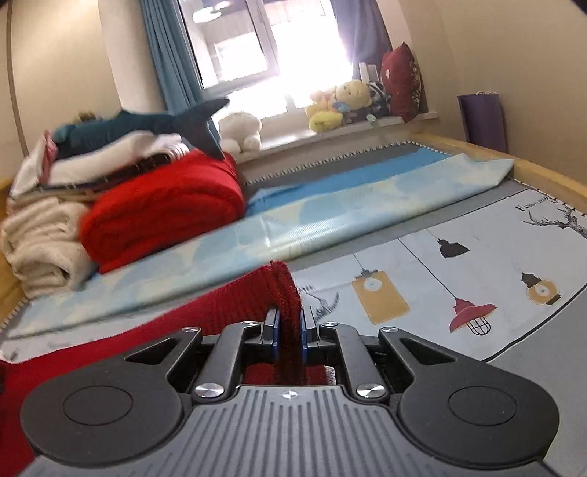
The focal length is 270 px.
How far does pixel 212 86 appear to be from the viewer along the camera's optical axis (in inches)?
69.85

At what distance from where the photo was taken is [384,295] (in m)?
0.395

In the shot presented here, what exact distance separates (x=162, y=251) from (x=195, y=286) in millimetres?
316

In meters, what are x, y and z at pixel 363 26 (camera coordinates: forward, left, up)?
(1.296, -0.464, 1.407)

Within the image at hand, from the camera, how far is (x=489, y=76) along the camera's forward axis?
78.1 centimetres

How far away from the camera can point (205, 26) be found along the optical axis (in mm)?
1542

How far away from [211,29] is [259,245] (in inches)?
77.74

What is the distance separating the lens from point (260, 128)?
1262mm

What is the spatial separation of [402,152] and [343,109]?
37.6 cm

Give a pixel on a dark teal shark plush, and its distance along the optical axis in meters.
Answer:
[147, 125], 0.835 meters

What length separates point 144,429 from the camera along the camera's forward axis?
4.0 cm

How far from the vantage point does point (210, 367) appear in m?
0.066

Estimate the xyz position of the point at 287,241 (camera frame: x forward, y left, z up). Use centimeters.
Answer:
(62.1, 0.9, 1.2)

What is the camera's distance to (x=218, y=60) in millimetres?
1694

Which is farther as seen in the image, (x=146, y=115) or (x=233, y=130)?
(x=233, y=130)

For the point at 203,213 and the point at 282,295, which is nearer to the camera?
the point at 282,295

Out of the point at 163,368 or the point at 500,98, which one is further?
the point at 500,98

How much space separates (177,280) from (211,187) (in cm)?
29.2
